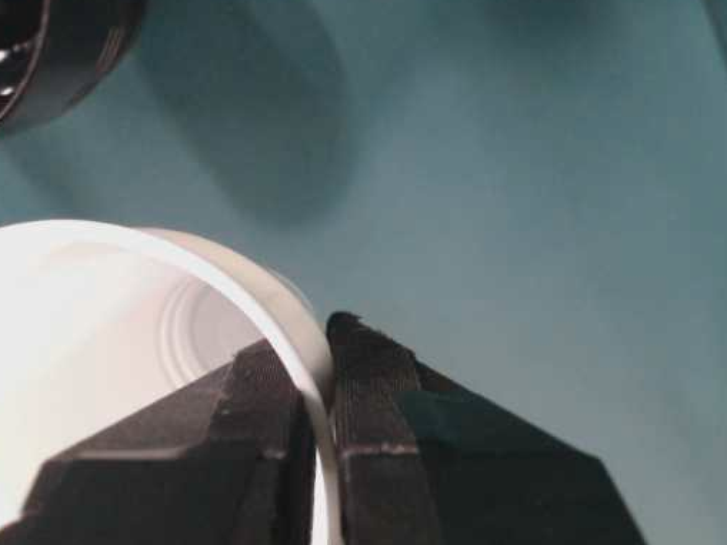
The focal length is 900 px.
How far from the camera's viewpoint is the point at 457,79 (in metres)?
0.23

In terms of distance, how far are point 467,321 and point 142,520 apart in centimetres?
19.2

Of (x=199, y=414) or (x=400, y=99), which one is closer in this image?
(x=199, y=414)

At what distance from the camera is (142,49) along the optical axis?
0.753 ft

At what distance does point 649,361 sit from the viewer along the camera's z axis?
0.25 metres

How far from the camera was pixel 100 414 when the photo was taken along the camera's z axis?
0.15 meters

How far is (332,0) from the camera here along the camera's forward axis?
0.22 meters

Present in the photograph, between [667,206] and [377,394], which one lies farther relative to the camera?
[667,206]

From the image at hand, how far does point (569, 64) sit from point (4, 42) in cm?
13.9

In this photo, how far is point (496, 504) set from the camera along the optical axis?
0.06m

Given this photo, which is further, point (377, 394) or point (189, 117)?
point (189, 117)

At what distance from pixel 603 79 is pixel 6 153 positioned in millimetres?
156

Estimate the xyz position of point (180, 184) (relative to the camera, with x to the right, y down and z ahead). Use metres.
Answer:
(-0.048, -0.023, 0.239)

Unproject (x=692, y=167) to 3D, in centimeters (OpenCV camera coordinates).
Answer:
(8.4, -2.7, 22.9)

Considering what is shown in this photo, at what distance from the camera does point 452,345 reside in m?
0.25

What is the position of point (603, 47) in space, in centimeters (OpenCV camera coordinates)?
(5.9, -5.5, 22.2)

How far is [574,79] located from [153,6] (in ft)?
0.35

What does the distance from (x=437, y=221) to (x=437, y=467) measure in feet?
0.57

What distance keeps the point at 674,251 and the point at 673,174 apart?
0.02 m

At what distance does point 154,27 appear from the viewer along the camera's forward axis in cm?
22.8

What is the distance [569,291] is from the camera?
242 millimetres
